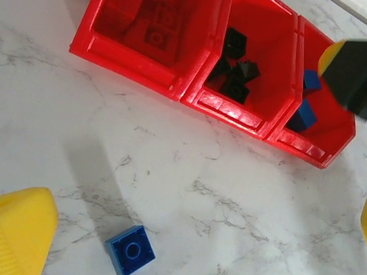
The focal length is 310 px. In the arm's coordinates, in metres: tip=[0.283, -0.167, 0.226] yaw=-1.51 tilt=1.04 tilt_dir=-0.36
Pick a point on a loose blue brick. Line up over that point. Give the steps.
Loose blue brick: pixel (132, 250)
Going straight down, the gripper lands at: (64, 221)
Offset right in the picture ≈ 0.058 m
Offset up in the picture ≈ -0.023 m
Picture right, in the arm's axes = (cos(yaw), sin(yaw)) = (cos(-1.51), sin(-1.51)) = (0.061, -0.998)
Picture up, in the arm's axes = (-sin(yaw), cos(yaw)) = (0.998, 0.061)
Move = offset right × picture right + offset up × picture up = 0.058 × (0.061, -0.998) + (-0.023) × (0.998, 0.061) = (-0.019, -0.059) m
Target = tip + move = (0.283, -0.167) + (-0.019, -0.059) = (0.264, -0.226) m
Distance to move = √((-0.019)² + (-0.059)²) = 0.062 m
Lined up before the move (within 0.02 m)? 0.062 ≥ 0.02, so no
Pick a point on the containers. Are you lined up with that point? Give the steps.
Containers: pixel (192, 90)
Going straight down, the gripper lands at: (64, 221)
Offset right in the picture ≈ 0.095 m
Offset up in the picture ≈ 0.133 m
Picture right, in the arm's axes = (cos(yaw), sin(yaw)) = (cos(-1.51), sin(-1.51)) = (0.061, -0.998)
Picture up, in the arm's axes = (-sin(yaw), cos(yaw)) = (0.998, 0.061)
Move = offset right × picture right + offset up × picture up = 0.095 × (0.061, -0.998) + 0.133 × (0.998, 0.061) = (0.139, -0.087) m
Target = tip + move = (0.283, -0.167) + (0.139, -0.087) = (0.422, -0.254) m
Distance to move = √(0.139² + (-0.087)²) = 0.164 m
Lined up (within 0.02 m)? 0.164 ≥ 0.02, so no
